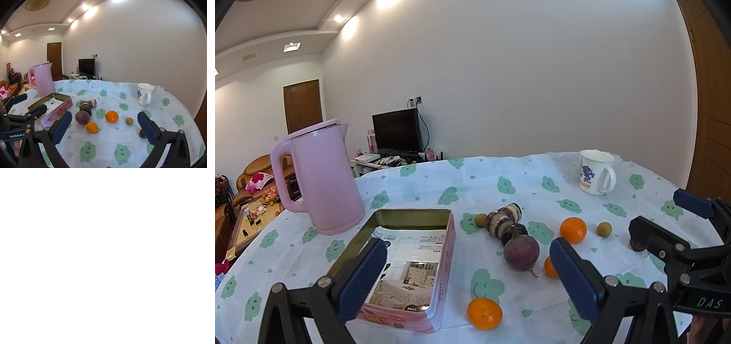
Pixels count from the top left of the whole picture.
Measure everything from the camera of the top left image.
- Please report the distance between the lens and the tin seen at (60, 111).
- approx. 28.8 centimeters
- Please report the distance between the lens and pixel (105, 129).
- approx. 24.3 centimeters
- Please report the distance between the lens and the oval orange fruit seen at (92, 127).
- approx. 22.1 centimeters
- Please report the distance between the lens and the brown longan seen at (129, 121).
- approx. 25.8 centimeters
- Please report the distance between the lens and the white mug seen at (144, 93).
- approx. 36.2 centimeters
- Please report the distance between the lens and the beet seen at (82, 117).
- approx. 24.6 centimeters
